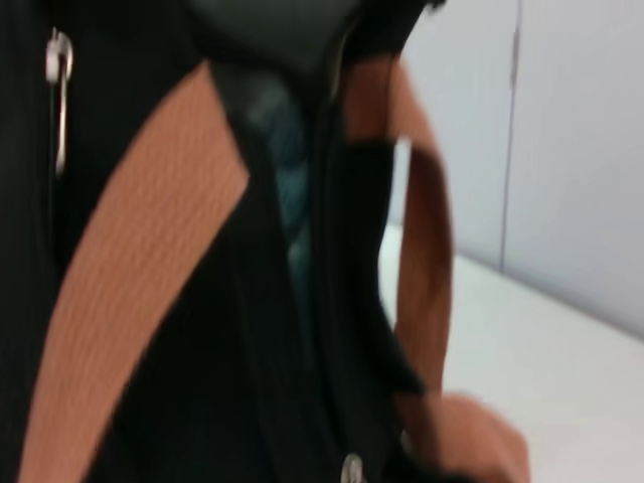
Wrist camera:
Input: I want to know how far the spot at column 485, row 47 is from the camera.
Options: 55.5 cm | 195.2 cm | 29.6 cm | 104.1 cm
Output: 55.5 cm
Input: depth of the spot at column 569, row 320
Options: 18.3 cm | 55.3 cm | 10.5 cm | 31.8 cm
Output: 55.3 cm
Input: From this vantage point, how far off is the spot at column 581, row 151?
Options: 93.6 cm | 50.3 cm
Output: 50.3 cm
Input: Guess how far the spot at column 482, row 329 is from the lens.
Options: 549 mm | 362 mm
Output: 549 mm
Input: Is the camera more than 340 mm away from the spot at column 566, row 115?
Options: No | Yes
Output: Yes
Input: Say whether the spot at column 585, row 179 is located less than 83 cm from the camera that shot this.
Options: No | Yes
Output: Yes
